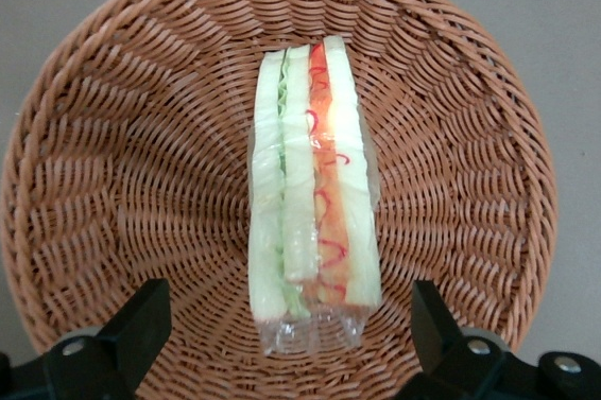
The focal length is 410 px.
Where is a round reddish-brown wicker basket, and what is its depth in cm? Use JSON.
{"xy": [109, 161], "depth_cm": 24.7}
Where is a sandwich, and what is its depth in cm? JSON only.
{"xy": [312, 193], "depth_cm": 16.0}
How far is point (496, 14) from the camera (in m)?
0.265
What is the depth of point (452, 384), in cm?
8.7
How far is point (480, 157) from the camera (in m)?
0.243
